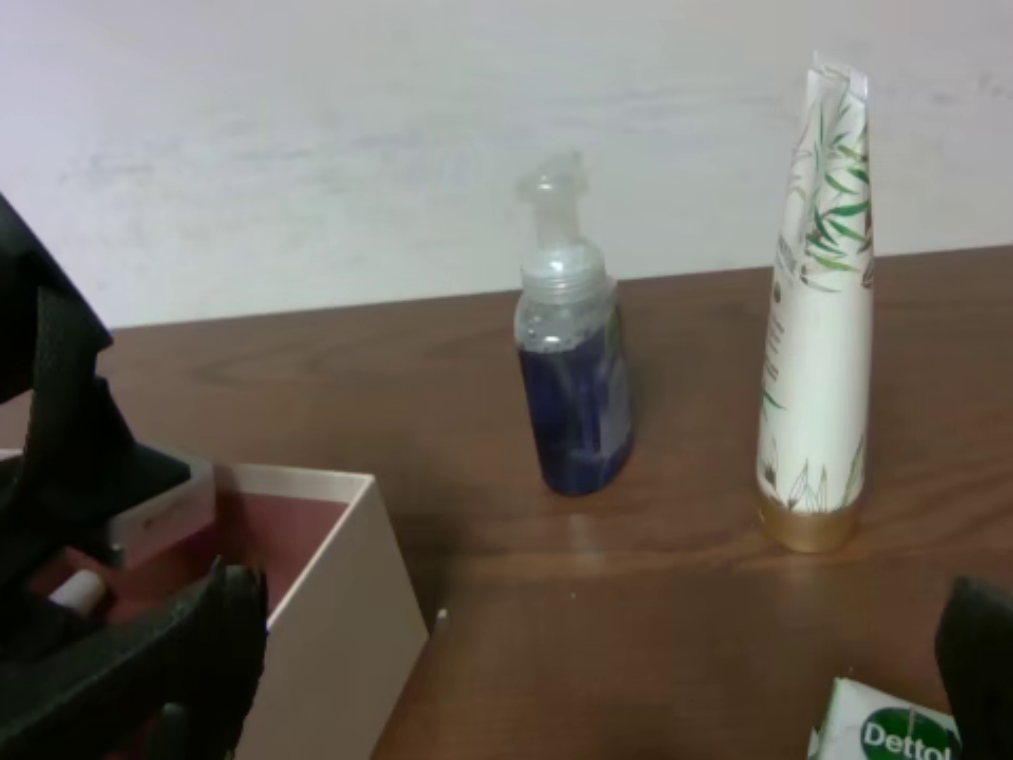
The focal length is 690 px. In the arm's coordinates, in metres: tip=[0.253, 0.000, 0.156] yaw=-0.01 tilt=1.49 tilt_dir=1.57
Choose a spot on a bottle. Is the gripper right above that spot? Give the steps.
Bottle: at (569, 327)
Spot straight below the gripper: below the image
Gap right in the image ≈ -0.023 m
Gap up in the image ≈ 0.231 m
Image right, in the arm's axes = (cos(yaw), sin(yaw)) = (cos(-0.01), sin(-0.01)) = (1.000, -0.010)
Image up, in the arm's axes = (-sin(yaw), cos(yaw)) = (0.010, 1.000)
Move = gap right · image right + gap up · image up = -0.023 · (1.000, -0.010) + 0.231 · (0.010, 1.000) = (-0.021, 0.231) m
Target = tip + move = (0.253, 0.000) + (-0.021, 0.231) = (0.232, 0.231) m
Distance to move = √((-0.021)² + 0.231²) = 0.232 m
Lined up (within 0.02 m)? 0.232 ≥ 0.02, so no
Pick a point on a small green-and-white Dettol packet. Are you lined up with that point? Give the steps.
Small green-and-white Dettol packet: at (880, 727)
Spot straight below the gripper: below the image
Gap right in the image ≈ 0.070 m
Gap up in the image ≈ 0.069 m
Image right, in the arm's axes = (cos(yaw), sin(yaw)) = (cos(-0.01), sin(-0.01)) = (1.000, -0.010)
Image up, in the arm's axes = (-sin(yaw), cos(yaw)) = (0.010, 1.000)
Move = gap right · image right + gap up · image up = 0.070 · (1.000, -0.010) + 0.069 · (0.010, 1.000) = (0.071, 0.068) m
Target = tip + move = (0.253, 0.000) + (0.071, 0.068) = (0.324, 0.068) m
Distance to move = √(0.071² + 0.068²) = 0.098 m
Lined up (within 0.02 m)? 0.098 ≥ 0.02, so no
